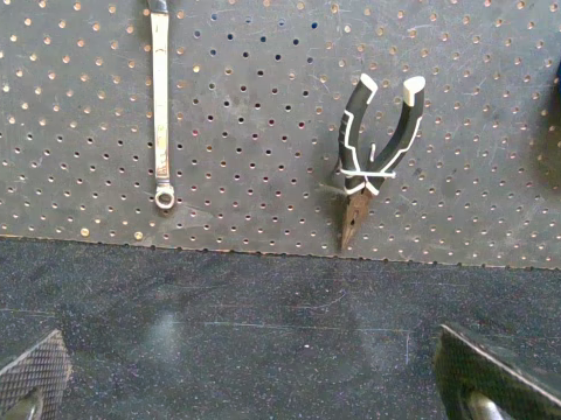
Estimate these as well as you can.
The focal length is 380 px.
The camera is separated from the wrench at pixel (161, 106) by 30 cm.
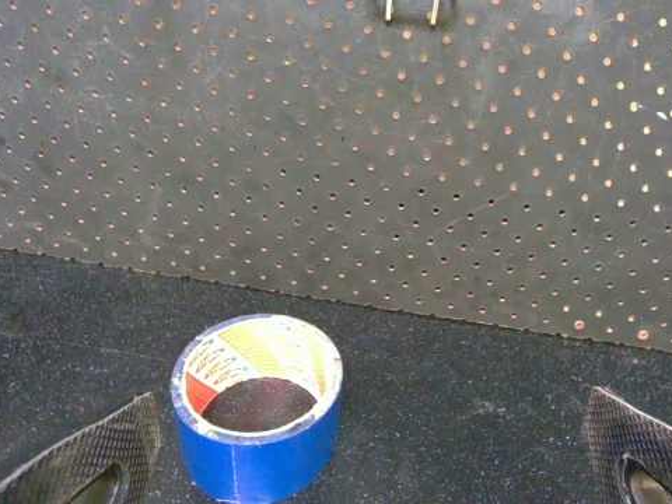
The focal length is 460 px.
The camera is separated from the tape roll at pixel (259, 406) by 28 cm.
